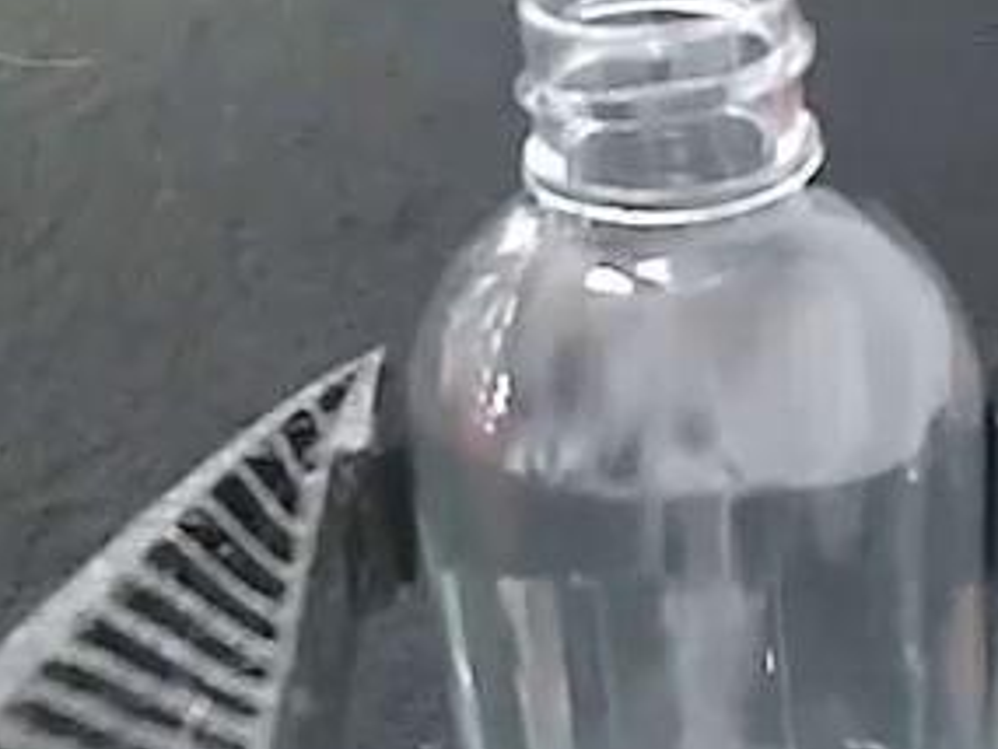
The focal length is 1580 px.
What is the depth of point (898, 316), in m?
0.121
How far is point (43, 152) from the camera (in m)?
0.417
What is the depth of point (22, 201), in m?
0.403
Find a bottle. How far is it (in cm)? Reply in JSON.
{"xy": [698, 390], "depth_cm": 11.7}
